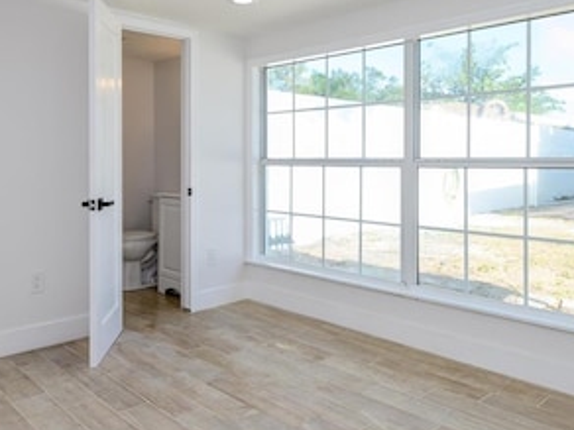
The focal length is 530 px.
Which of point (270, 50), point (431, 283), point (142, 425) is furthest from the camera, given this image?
point (270, 50)

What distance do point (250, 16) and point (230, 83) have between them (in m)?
0.71

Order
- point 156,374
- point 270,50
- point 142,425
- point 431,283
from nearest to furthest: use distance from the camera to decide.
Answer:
point 142,425 → point 156,374 → point 431,283 → point 270,50

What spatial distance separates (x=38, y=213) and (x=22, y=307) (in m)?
0.60

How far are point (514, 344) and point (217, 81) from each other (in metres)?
2.84

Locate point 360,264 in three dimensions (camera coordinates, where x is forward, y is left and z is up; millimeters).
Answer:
(3986, -523, -341)

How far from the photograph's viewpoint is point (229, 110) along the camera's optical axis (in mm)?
4398

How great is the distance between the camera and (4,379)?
9.48 ft

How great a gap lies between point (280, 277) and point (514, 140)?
2082 millimetres

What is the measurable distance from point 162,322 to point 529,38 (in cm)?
306

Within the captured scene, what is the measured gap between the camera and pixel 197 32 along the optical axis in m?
4.08

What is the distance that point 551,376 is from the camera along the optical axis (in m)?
2.99

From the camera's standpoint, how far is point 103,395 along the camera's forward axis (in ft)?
8.99

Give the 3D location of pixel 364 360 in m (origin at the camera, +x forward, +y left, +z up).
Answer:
(3.31, -0.45, -0.85)

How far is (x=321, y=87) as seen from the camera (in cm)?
413

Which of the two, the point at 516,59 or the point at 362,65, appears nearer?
the point at 516,59

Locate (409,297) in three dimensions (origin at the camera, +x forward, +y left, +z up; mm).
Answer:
(3555, -777, -514)

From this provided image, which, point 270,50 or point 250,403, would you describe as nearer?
point 250,403

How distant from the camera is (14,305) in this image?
3263 mm

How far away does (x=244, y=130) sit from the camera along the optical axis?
14.9 feet

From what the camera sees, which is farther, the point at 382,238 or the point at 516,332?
the point at 382,238

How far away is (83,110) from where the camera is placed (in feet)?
11.4

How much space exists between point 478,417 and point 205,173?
2587 millimetres
